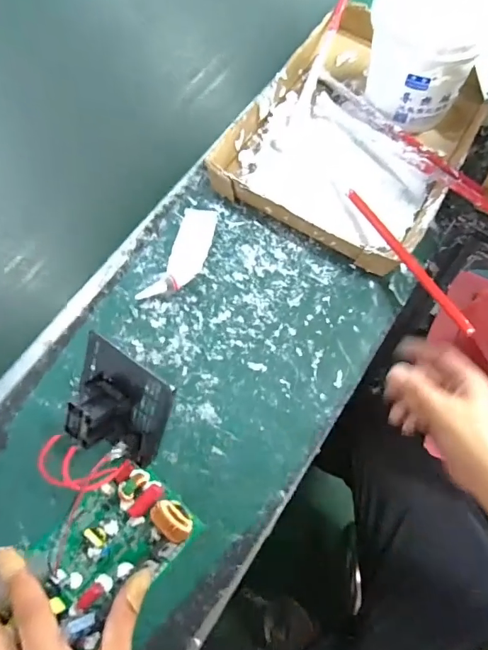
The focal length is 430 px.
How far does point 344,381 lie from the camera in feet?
1.346

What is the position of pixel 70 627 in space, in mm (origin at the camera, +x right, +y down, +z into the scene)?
(-119, 212, 320)

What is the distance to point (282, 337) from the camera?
43.1 centimetres

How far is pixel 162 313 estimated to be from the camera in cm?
45.3

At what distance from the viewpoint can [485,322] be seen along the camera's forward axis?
90.5cm

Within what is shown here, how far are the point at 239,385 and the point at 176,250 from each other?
0.161m

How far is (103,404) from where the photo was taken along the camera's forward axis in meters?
0.367

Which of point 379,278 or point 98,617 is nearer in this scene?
point 98,617

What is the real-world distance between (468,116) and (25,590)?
0.652 metres

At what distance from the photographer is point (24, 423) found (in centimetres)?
42.4

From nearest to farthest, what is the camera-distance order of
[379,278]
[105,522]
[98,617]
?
[98,617]
[105,522]
[379,278]

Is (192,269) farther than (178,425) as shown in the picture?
Yes

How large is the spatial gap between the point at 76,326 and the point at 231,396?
0.172 m

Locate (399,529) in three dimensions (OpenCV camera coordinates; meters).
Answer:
(0.201, 0.264, 0.537)

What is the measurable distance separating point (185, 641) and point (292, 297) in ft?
1.023

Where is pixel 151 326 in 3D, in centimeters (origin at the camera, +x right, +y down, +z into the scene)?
(-9.0, 0.1, 44.9)

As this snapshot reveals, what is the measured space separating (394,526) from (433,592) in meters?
0.082

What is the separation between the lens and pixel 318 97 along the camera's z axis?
513 mm

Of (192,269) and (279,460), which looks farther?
(192,269)

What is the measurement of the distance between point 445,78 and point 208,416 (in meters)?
0.425

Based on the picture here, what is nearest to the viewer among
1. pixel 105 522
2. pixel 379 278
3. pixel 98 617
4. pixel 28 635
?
pixel 28 635

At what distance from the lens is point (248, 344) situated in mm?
432

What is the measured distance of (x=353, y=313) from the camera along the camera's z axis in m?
0.435
